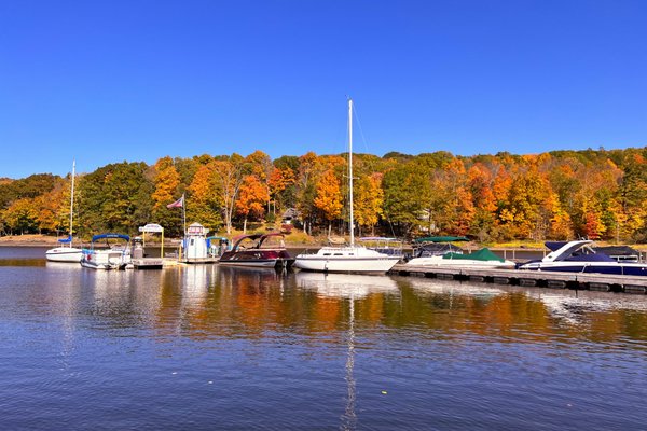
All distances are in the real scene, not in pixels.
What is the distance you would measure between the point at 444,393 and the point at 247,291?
80.6 feet

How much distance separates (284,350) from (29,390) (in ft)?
26.5

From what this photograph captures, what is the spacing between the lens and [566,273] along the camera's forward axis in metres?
38.8

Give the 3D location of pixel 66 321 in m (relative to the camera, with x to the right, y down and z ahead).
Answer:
(-12.38, 5.11, 23.53)

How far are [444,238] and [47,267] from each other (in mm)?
46221

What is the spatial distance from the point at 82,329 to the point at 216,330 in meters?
5.95

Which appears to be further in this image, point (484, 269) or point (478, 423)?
point (484, 269)

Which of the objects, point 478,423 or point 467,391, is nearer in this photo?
point 478,423

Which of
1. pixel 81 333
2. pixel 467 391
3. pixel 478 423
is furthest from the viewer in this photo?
pixel 81 333

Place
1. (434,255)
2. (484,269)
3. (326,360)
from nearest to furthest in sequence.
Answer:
(326,360) → (484,269) → (434,255)

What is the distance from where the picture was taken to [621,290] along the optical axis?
3559cm

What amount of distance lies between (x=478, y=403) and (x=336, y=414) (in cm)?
378

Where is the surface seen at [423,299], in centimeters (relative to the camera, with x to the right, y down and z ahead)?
(667, 559, 3269)

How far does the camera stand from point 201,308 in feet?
91.6

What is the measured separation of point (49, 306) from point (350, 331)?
59.2ft

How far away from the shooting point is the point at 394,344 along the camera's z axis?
19.3 m

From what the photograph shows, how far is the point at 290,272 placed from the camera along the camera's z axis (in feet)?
175

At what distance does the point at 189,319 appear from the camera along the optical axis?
24.5 metres

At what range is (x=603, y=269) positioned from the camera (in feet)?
127

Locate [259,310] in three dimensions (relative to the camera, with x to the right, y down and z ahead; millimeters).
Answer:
(-3588, 5337, 27328)

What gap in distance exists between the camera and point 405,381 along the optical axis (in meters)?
14.5

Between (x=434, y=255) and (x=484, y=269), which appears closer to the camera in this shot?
(x=484, y=269)

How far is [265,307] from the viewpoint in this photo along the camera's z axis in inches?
1123
